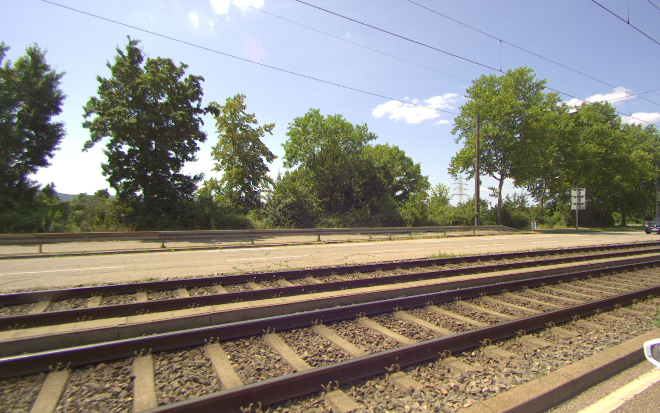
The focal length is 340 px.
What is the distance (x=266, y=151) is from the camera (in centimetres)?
2653

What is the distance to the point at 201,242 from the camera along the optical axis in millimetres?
15788

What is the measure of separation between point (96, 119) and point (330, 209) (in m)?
18.4

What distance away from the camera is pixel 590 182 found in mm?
49217

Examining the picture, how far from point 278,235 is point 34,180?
48.3 ft

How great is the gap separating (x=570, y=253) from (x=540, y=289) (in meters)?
8.34

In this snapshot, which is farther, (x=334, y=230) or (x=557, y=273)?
(x=334, y=230)

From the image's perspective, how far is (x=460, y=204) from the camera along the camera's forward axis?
37.7 meters

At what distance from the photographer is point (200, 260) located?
1104 centimetres

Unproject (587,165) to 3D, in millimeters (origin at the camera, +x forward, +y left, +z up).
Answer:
(43597, -32836, 5359)

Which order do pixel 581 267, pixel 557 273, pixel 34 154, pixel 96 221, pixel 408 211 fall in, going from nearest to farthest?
pixel 557 273
pixel 581 267
pixel 96 221
pixel 34 154
pixel 408 211

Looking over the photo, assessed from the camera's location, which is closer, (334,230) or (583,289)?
(583,289)

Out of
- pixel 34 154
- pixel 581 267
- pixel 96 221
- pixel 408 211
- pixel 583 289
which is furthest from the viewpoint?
pixel 408 211

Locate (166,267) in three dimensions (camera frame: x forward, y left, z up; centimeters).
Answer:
(952, 466, -157)

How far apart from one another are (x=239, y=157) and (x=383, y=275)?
1976 cm

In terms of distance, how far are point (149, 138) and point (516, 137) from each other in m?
36.2

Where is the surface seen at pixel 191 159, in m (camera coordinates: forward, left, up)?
(21.66, 8.99, 3.07)

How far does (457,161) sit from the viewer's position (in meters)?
40.2

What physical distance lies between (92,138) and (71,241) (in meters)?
6.85

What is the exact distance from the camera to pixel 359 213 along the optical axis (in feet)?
86.8

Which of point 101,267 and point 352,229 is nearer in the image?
point 101,267

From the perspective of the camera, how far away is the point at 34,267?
9.40 m

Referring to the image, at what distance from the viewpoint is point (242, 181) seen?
25840mm
